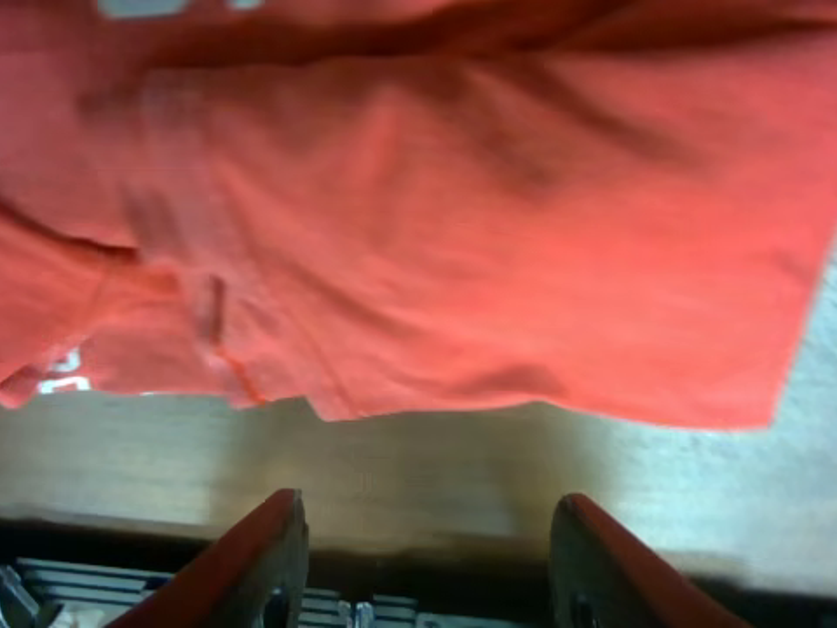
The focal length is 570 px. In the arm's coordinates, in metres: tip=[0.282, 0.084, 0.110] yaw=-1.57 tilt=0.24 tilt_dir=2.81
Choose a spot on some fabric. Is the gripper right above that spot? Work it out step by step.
Fabric: pixel (429, 203)
Spot straight below the gripper: (451, 256)
Error right in the image ≈ -0.006 m
Error up in the image ≈ 0.018 m
Image right, in the arm's axes = (cos(yaw), sin(yaw)) = (cos(-1.57), sin(-1.57)) = (0.001, -1.000)
Image up, in the arm's axes = (-sin(yaw), cos(yaw)) = (1.000, 0.001)
Move = error right × image right + error up × image up = -0.006 × (0.001, -1.000) + 0.018 × (1.000, 0.001) = (0.018, 0.006) m
New position = tip + move = (0.282, 0.084) + (0.018, 0.006) = (0.300, 0.090) m
Length of the move = √(0.018² + 0.006²) = 0.019 m
Lined up (within 0.02 m)? 0.019 < 0.02, so yes
